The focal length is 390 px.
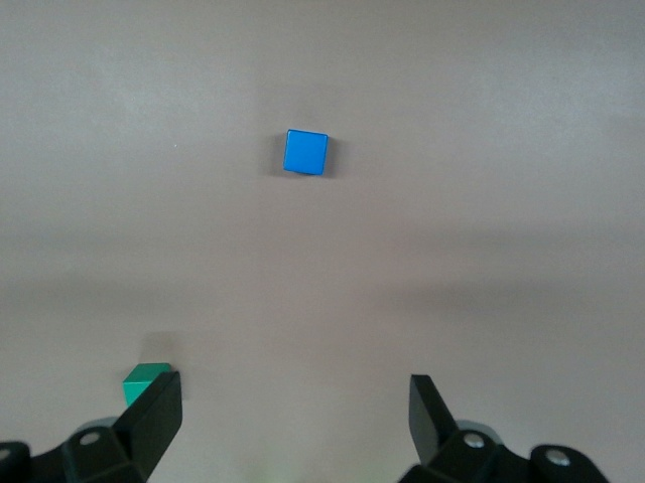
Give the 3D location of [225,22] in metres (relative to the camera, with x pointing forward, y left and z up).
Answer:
(0.486, 0.125, 0.278)

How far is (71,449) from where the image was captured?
100 mm

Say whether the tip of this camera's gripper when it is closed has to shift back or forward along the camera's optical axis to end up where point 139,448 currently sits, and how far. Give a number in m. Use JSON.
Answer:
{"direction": "back", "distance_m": 0.047}

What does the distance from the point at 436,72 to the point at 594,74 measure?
0.205m

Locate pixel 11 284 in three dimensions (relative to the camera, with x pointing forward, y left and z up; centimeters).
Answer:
(57.0, 46.2, -6.1)

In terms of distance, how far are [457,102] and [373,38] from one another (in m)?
0.135

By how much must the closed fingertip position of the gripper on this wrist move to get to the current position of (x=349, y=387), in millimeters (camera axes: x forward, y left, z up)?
(449, -49, -169)

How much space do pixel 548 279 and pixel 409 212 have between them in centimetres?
23.3

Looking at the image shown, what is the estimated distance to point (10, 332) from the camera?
1.931 ft

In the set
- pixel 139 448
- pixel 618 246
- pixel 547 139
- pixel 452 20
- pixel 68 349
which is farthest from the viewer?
pixel 68 349

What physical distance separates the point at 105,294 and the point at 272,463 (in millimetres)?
385

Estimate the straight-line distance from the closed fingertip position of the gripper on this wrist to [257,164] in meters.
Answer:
0.409

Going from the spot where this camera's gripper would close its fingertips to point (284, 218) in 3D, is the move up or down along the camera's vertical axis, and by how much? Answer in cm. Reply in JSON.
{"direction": "up", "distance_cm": 9.4}

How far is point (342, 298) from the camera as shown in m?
0.576

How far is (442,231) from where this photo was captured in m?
0.552

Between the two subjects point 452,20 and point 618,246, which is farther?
point 618,246

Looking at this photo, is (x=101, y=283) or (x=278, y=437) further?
(x=278, y=437)

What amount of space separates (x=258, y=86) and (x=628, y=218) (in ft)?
1.789

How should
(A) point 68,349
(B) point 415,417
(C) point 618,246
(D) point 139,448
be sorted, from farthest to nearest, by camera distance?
(A) point 68,349
(C) point 618,246
(B) point 415,417
(D) point 139,448

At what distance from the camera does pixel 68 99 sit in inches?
19.98

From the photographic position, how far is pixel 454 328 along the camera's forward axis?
58.8 cm

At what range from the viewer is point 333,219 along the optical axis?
547mm

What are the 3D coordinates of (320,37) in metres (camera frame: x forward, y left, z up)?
(0.491, 0.005, 0.260)

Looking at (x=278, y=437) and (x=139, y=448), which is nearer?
(x=139, y=448)

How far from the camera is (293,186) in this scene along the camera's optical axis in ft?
1.758

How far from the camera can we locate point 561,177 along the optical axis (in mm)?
533

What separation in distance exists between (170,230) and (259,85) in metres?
0.235
